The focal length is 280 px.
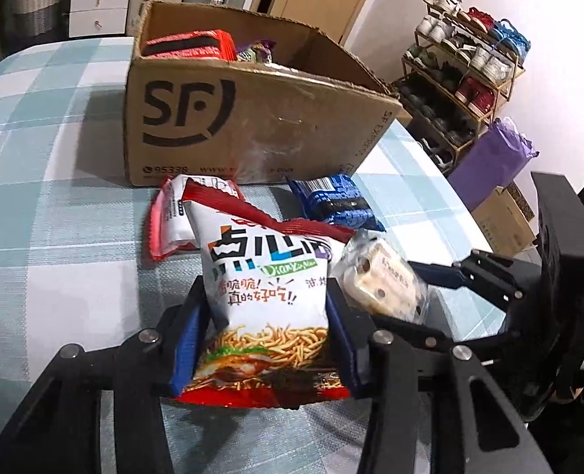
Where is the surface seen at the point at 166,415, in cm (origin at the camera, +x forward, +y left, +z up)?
(14.5, 8.1, -12.5)

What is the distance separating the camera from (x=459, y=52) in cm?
133.2

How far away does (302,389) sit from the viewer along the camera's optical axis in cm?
10.0

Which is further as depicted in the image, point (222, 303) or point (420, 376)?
point (222, 303)

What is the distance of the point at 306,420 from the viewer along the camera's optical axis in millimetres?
178

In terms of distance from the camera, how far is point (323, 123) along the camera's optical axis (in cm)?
24.2

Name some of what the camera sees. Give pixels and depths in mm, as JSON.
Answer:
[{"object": "shoe rack", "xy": [468, 46], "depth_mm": 1287}]

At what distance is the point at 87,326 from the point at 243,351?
0.493ft

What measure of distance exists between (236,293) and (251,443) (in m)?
0.145

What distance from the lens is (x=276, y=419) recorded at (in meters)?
0.171

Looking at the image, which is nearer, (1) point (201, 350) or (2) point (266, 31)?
(1) point (201, 350)

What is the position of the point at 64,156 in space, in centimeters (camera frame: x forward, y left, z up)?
(21.1, 24.1, 8.1)

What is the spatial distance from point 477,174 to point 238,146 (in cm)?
194.3

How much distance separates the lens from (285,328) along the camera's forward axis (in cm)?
8.9

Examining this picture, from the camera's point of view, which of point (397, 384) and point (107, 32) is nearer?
point (397, 384)

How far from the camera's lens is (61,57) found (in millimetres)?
291

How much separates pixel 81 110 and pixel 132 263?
23.7cm

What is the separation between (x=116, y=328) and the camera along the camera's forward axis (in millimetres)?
163
